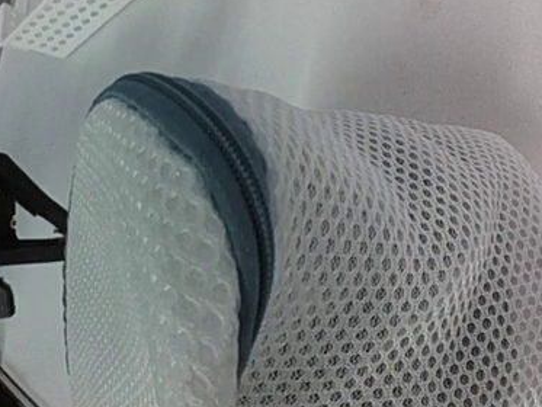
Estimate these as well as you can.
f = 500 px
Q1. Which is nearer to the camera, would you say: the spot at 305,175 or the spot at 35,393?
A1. The spot at 305,175

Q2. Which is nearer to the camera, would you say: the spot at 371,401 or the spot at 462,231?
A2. The spot at 371,401

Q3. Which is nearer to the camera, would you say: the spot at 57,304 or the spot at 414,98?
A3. The spot at 414,98

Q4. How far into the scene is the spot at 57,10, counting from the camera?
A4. 43.1 cm

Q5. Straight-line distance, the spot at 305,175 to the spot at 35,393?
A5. 53.5 cm

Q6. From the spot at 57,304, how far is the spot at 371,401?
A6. 45.5 cm

